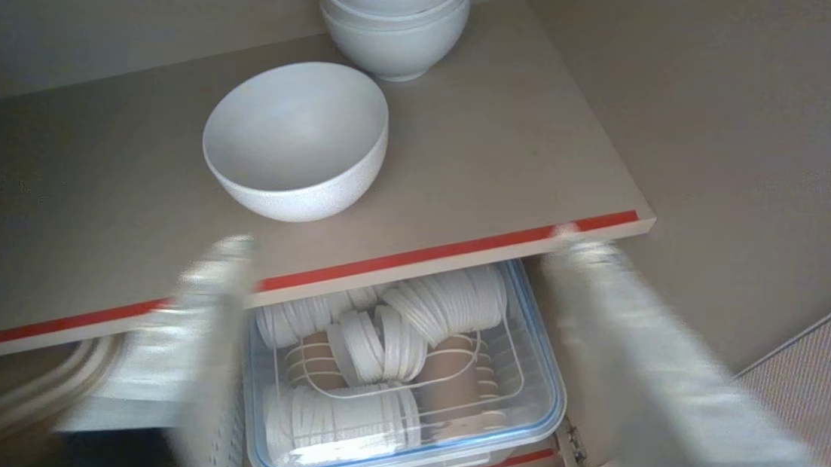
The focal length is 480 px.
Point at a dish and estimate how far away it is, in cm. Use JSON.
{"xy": [296, 139], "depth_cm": 34.5}
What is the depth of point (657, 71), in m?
0.265
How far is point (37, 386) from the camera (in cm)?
40.0
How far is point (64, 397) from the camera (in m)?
0.411
